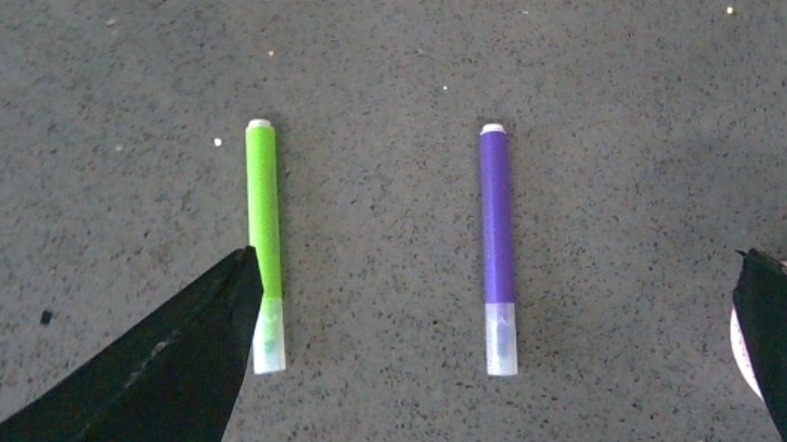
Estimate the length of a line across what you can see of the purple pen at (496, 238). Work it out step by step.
True size ≈ 13.1 cm
Edges: (492, 124), (502, 375)
Apparent size = √((502 - 492)² + (375 - 124)²) = 251 px
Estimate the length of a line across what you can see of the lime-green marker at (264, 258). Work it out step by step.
True size ≈ 13.1 cm
Edges: (260, 119), (269, 370)
Apparent size = √((269 - 260)² + (370 - 119)²) = 251 px
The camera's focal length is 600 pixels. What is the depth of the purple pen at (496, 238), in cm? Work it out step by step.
Depth = focal length · true size / apparent size = 600 · 13.1 / 251 = 31.3 cm
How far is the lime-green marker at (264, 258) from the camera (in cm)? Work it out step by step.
Depth = focal length · true size / apparent size = 600 · 13.1 / 251 = 31.3 cm
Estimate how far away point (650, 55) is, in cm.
36.0
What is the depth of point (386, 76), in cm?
35.1
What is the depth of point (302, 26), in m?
0.359
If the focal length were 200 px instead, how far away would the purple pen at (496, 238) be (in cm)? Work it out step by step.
Depth = focal length · true size / apparent size = 200 · 13.1 / 251 = 10.4 cm
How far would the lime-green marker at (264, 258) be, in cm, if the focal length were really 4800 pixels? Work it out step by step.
Depth = focal length · true size / apparent size = 4800 · 13.1 / 251 = 250.5 cm
